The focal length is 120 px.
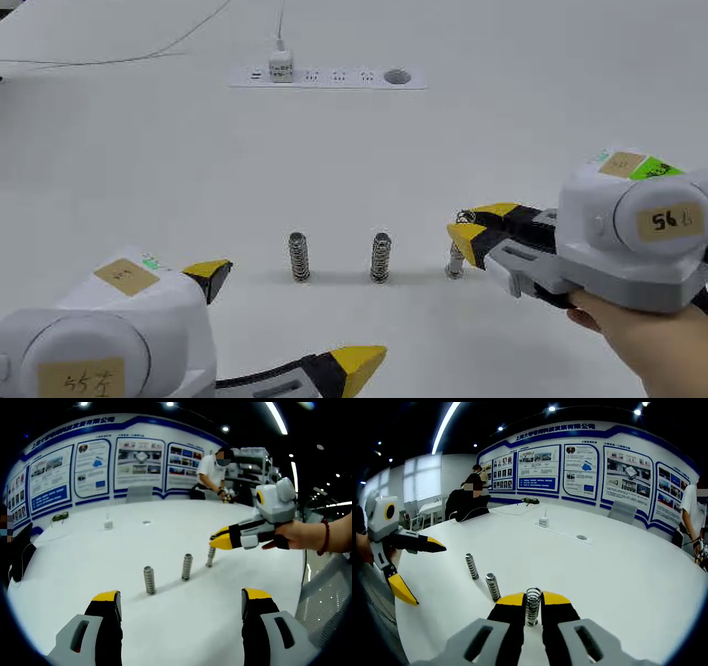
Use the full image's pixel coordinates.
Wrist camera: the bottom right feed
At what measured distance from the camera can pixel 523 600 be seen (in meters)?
0.09

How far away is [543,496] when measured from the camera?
8.026 feet

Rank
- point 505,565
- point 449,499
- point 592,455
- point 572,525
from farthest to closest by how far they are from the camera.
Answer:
point 592,455 → point 449,499 → point 572,525 → point 505,565

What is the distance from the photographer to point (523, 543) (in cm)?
35.8

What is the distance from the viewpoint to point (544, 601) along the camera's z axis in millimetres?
84

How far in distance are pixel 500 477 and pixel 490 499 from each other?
100.5cm

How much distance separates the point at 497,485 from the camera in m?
3.23

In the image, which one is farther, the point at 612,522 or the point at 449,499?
the point at 449,499

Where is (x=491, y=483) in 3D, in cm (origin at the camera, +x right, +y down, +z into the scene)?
(-139.9, -183.5, 337.4)

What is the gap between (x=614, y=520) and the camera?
2.394 feet

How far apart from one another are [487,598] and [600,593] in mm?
212

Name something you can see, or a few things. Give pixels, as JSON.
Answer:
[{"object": "spring", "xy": [532, 597]}]

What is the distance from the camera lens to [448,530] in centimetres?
44.1

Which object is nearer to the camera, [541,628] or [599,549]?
[541,628]

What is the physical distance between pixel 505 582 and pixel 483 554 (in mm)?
124

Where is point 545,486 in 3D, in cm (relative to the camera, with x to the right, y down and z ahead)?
(25.6, -110.5, 229.4)

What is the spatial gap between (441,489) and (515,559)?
4.67 meters

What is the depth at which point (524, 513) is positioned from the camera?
71.1cm
